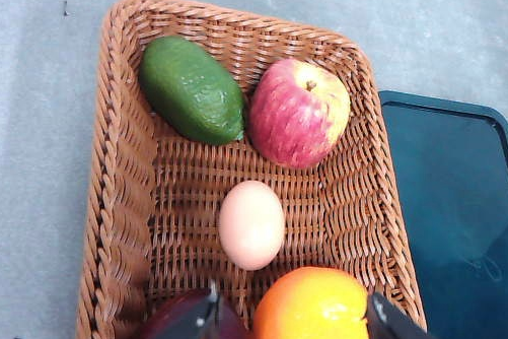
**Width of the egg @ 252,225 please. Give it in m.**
0.043 m.

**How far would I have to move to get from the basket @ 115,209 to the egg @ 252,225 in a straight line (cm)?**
8.1 cm.

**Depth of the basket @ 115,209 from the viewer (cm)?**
25.5 cm.

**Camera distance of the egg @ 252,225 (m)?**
0.291 m.

